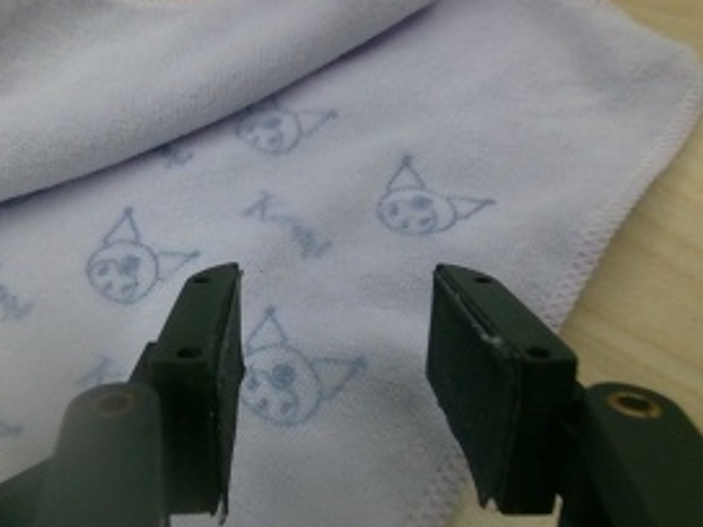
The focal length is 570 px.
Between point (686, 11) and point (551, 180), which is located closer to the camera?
point (551, 180)

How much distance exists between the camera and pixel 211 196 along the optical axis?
164 millimetres

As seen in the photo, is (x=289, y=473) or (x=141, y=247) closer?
(x=289, y=473)

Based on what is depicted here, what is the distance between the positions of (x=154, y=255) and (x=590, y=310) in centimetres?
11.1

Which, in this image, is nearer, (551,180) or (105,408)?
(105,408)

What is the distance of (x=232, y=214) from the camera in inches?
6.29

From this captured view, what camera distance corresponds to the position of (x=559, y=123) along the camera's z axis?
176 mm

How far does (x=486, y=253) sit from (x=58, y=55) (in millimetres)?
151

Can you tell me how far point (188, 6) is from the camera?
19.3cm

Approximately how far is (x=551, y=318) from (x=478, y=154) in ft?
0.19

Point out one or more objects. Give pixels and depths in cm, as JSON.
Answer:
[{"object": "flat cloth", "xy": [131, 120], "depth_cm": 16.7}]

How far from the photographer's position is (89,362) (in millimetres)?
123

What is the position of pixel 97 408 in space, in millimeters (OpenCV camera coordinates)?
(-30, 17, 64)

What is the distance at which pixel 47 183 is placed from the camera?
163 millimetres

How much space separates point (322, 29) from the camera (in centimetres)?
18.5

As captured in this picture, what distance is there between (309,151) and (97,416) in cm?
12.3

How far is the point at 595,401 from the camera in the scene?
0.234 ft

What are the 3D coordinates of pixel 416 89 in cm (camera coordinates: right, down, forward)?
(2.0, -5.6, 18.5)
